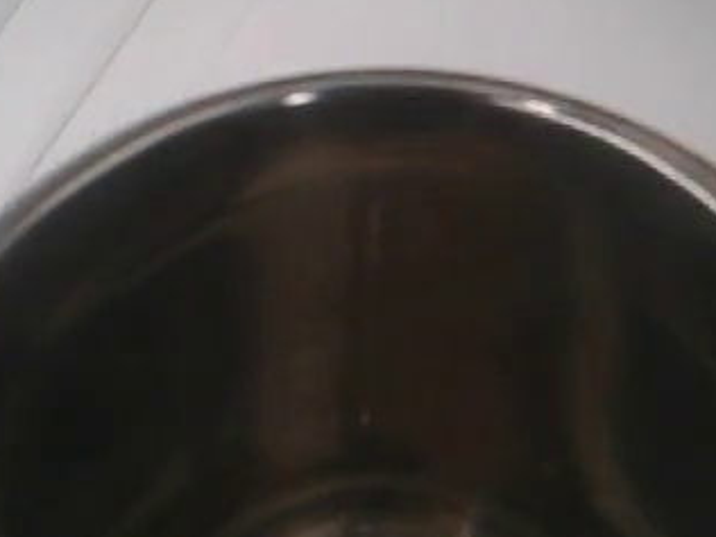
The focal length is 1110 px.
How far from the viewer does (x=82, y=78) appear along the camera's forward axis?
75.5 centimetres

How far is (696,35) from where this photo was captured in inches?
33.15

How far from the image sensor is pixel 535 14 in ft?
2.670

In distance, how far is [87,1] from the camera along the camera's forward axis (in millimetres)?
746

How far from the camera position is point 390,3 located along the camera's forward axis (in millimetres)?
791

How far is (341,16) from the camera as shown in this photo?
30.90 inches

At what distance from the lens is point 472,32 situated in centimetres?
80.7

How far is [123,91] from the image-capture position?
76.3 cm
